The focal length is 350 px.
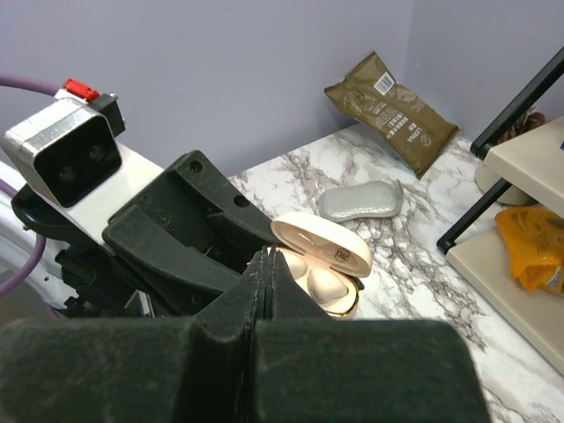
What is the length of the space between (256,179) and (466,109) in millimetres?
489

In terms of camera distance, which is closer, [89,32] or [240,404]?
[240,404]

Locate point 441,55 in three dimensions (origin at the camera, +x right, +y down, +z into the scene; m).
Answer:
(0.347, -0.348, 0.753)

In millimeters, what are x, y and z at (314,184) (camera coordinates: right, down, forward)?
(63, -61, 734)

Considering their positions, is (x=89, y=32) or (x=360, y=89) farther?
(x=360, y=89)

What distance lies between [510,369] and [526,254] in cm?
15.6

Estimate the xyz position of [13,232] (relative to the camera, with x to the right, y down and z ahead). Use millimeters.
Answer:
(-231, 16, 291)

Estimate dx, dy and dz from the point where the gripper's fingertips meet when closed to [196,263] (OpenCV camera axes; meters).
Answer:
(-0.038, 0.006, 0.026)

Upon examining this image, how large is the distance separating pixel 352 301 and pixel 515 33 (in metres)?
0.675

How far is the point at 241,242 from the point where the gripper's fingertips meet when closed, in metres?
0.059

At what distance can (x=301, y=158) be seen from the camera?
79.7cm

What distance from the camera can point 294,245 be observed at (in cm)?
17.6

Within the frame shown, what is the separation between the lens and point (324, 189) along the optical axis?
0.720m

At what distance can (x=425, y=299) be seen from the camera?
0.538m

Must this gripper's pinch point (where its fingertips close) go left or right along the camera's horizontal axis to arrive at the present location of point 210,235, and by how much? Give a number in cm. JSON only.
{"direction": "left", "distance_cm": 3.9}

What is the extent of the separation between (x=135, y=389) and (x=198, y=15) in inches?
26.15

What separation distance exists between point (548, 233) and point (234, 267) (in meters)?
0.468

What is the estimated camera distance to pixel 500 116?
1.360 ft

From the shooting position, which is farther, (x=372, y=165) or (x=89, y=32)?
(x=372, y=165)

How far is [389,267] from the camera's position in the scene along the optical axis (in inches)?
22.92

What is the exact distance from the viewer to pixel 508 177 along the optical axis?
0.397m

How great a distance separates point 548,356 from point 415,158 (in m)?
0.403

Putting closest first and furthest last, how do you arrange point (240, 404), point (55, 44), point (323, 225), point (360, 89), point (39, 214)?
point (240, 404) → point (323, 225) → point (39, 214) → point (55, 44) → point (360, 89)

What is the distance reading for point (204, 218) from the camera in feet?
0.686

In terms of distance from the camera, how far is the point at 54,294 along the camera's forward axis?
1.390ft

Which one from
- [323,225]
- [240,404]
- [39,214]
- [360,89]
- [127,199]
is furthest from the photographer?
[360,89]

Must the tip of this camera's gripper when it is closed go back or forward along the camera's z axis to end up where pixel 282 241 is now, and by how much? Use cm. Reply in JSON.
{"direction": "forward", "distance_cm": 3.0}
